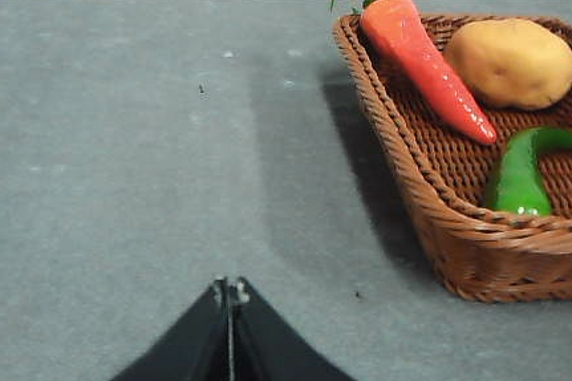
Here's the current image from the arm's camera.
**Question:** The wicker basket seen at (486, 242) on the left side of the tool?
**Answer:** nope

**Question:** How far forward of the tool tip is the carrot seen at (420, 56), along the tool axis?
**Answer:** The carrot seen at (420, 56): 12.2 in.

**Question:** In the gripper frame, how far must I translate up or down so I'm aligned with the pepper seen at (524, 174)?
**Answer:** Shift 1.5 in down.

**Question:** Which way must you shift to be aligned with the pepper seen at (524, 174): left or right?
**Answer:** Right, no doubt.

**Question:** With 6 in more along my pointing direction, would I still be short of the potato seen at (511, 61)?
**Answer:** yep

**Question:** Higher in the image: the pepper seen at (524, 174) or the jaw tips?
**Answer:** The pepper seen at (524, 174) is higher in the image.

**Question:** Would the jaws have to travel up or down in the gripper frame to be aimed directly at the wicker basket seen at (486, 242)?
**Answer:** Move down.

